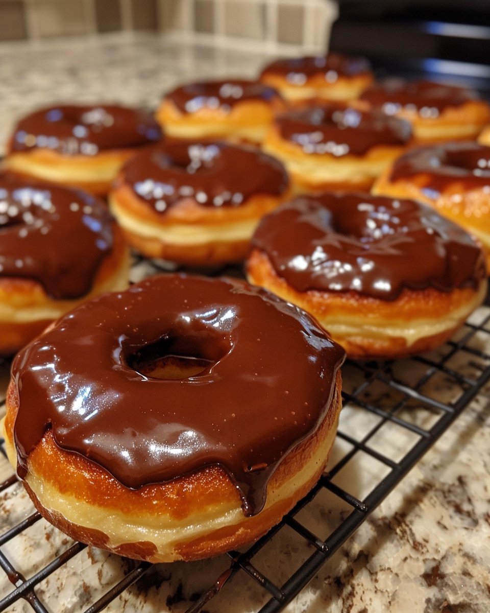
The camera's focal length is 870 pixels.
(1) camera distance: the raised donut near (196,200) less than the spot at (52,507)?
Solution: No
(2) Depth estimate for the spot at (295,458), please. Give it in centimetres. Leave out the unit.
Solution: 28.0
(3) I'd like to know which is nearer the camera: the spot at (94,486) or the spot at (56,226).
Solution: spot at (94,486)
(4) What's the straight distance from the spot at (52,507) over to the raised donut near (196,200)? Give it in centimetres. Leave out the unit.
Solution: 19.0
